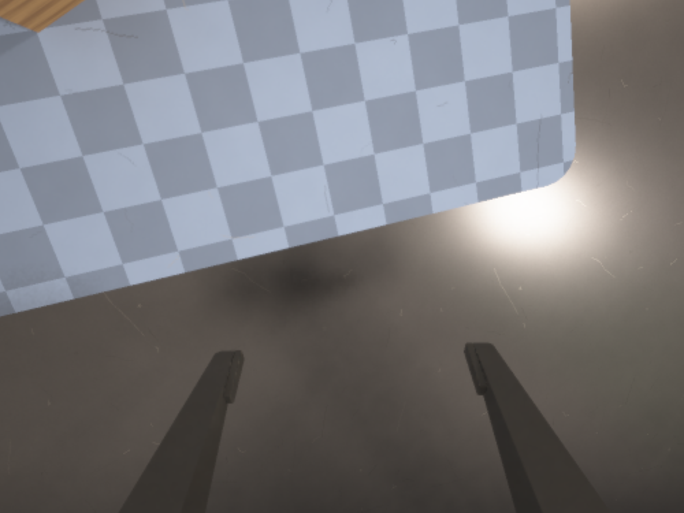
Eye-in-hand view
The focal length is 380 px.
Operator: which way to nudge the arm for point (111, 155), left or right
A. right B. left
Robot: B
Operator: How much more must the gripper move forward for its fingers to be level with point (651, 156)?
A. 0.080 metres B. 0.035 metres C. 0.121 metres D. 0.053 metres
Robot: A
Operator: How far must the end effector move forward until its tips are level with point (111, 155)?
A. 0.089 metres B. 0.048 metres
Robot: B
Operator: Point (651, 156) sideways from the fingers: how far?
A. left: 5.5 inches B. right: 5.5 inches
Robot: B
